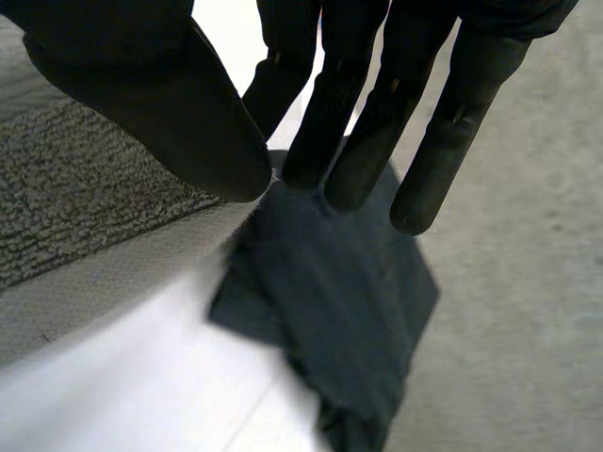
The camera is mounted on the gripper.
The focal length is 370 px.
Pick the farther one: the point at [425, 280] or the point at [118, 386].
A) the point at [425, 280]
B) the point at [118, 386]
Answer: A) the point at [425, 280]
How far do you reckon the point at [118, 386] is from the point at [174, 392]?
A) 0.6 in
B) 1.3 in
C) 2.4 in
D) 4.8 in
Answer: B) 1.3 in
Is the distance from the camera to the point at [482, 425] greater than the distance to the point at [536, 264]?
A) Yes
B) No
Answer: A) Yes
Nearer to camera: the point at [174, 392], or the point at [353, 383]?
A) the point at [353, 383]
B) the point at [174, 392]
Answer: B) the point at [174, 392]
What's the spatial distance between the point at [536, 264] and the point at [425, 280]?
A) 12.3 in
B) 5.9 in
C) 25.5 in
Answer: A) 12.3 in
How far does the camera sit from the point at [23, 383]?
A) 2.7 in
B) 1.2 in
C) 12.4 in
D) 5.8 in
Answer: D) 5.8 in
